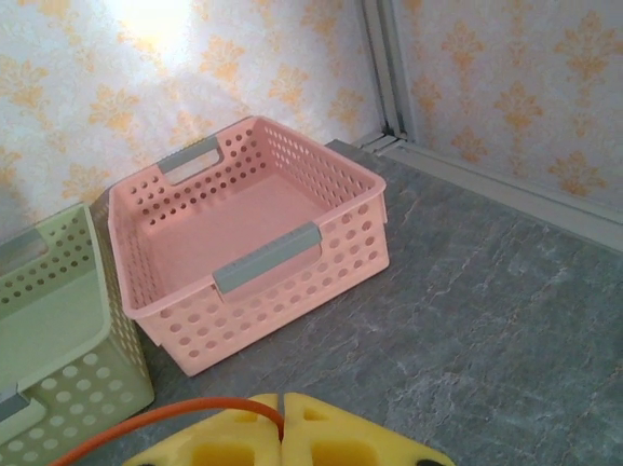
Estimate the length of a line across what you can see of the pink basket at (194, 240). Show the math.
Physical size ≈ 20.7 cm
Opposite edges: (123, 298), (357, 166)
Apparent size = √((357 − 123)² + (298 − 166)²) = 269 px
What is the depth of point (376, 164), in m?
0.52
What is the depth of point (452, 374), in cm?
26.5
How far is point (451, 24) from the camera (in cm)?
46.2
